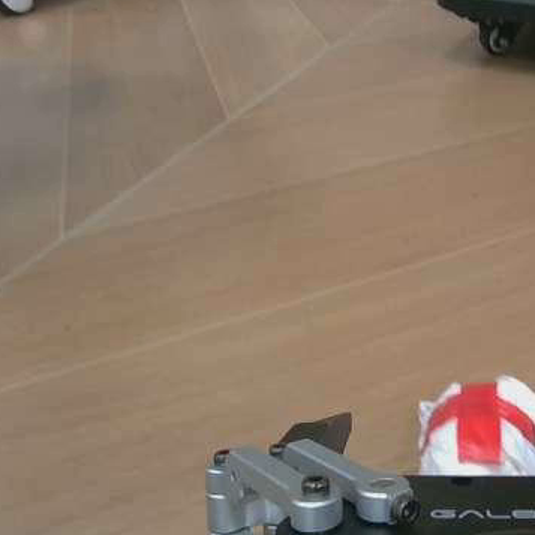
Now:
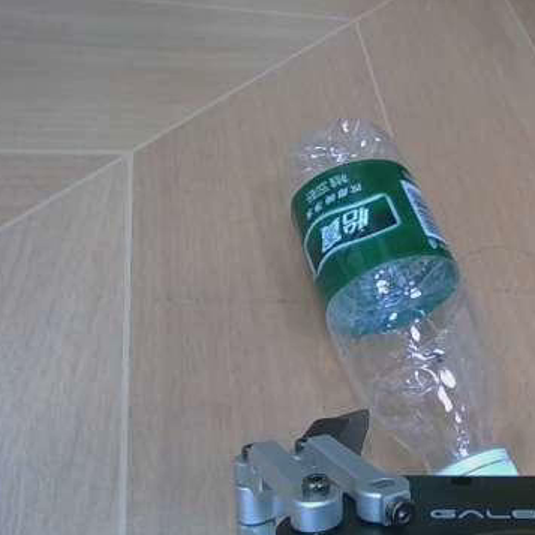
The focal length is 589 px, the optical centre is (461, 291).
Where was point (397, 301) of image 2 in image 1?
out of view
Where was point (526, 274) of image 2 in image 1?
out of view
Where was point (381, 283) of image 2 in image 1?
out of view
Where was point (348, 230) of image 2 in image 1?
out of view
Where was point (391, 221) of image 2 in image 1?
out of view
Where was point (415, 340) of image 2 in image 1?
out of view
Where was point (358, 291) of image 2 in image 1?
out of view
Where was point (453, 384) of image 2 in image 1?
out of view
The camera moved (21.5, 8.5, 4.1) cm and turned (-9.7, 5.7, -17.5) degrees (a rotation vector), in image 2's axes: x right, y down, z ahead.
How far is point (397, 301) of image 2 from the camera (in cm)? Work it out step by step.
Match in image 1: out of view, so can't triangulate
Depth by eye ≈ 23.4 cm
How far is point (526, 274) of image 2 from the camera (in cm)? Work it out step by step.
Match in image 1: out of view, so can't triangulate
Depth by eye ≈ 32.6 cm
